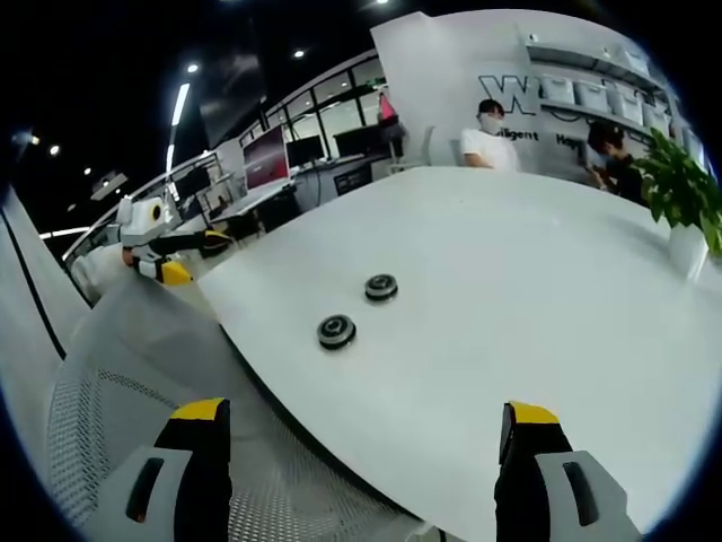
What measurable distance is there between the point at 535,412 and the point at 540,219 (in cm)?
51.2

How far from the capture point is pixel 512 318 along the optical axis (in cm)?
23.1

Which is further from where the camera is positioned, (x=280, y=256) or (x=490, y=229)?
(x=280, y=256)

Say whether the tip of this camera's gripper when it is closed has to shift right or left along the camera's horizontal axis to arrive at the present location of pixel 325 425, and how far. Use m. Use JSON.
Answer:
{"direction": "left", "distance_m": 0.038}

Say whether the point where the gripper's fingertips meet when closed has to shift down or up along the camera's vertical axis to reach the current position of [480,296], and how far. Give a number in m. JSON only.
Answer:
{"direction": "up", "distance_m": 0.049}

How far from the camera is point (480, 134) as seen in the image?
1.115 meters

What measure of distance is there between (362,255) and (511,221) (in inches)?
12.91

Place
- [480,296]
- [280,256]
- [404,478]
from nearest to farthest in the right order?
1. [404,478]
2. [480,296]
3. [280,256]

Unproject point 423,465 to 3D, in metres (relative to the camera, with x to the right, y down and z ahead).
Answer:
(0.045, 0.135, 0.138)

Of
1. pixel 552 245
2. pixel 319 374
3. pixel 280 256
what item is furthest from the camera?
pixel 280 256

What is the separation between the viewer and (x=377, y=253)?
1.374 ft

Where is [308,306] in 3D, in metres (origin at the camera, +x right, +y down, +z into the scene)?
(-0.079, 0.029, 0.334)

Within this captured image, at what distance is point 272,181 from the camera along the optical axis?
0.806m

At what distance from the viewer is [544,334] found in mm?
199

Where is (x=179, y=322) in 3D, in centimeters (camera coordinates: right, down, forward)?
(-28.1, 5.5, 28.2)

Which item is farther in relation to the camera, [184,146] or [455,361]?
[184,146]

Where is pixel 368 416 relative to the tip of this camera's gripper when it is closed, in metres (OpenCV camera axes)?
(0.000, 0.051, 0.060)

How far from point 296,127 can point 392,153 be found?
2.680m

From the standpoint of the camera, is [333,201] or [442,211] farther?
[333,201]

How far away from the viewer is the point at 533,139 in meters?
1.578

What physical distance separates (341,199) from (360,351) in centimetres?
70.9

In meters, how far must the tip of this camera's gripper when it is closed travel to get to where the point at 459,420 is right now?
0.095

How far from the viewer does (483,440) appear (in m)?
0.140

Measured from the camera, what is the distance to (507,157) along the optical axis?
1.151 m

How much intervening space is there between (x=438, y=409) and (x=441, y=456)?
0.044 metres

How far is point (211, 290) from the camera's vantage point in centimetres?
46.7

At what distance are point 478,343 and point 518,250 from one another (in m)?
0.219
